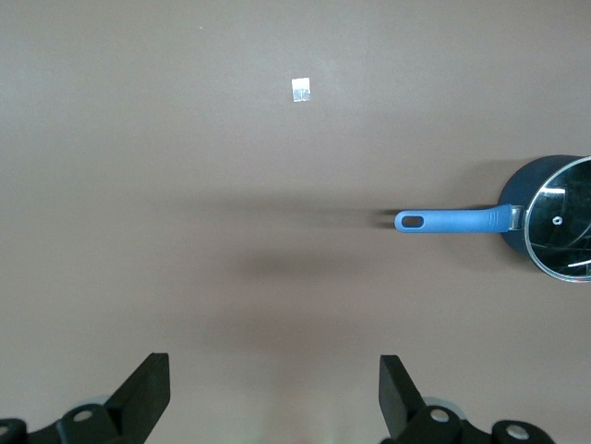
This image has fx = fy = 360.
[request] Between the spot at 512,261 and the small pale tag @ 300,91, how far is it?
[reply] 42.1 centimeters
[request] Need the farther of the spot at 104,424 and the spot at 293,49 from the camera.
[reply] The spot at 293,49
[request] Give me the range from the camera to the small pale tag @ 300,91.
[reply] 50.5 centimeters
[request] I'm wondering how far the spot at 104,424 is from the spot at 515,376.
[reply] 70.2 centimeters
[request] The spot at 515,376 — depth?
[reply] 61.4 centimeters
